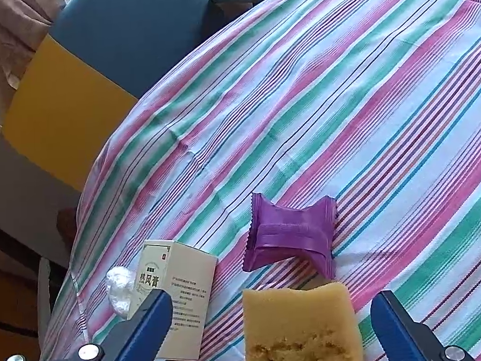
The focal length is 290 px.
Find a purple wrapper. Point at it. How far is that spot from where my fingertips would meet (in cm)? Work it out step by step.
Where the fingertips would meet: pixel (273, 291), depth ≈ 12.9 cm
Purple wrapper: pixel (290, 234), depth ≈ 17.8 cm
Ahead = object depth - fingertip depth = 17.8 - 12.9 = 4.9 cm
Right of the fingertips ≈ 1.1 cm
Down from the fingertips ≈ -2.3 cm
Straight-line distance = sqrt(ahead^2 + right^2 + down^2) = sqrt(4.9^2 + 1.1^2 + (-2.3)^2) = 5.5 cm
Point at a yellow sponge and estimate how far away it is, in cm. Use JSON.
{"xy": [301, 337], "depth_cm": 14.6}
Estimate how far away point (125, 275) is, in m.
0.290
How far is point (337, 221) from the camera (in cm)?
19.5
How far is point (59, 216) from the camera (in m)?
0.838
